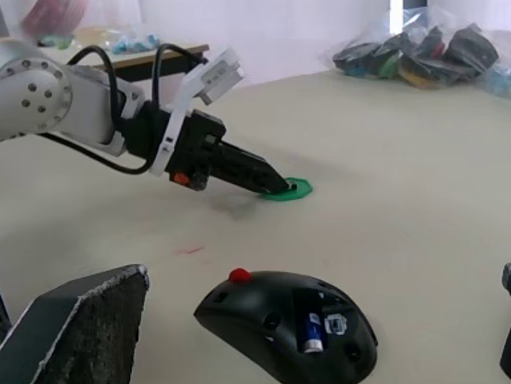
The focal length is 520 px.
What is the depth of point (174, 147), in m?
0.412
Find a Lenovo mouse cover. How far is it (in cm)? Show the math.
Position in the image: (294, 324)
Edges: (263, 368), (325, 282)
Span in pixels = sqrt((325 - 263)^2 + (368 - 282)^2) = 106 px
Physical span ≈ 5.8 cm
Depth = focal length * physical span / span in pixels = 520 * 5.8 / 106 = 28.5 cm
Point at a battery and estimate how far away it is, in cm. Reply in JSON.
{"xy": [312, 346], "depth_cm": 25.5}
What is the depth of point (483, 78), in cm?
78.6
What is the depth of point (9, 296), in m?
0.332
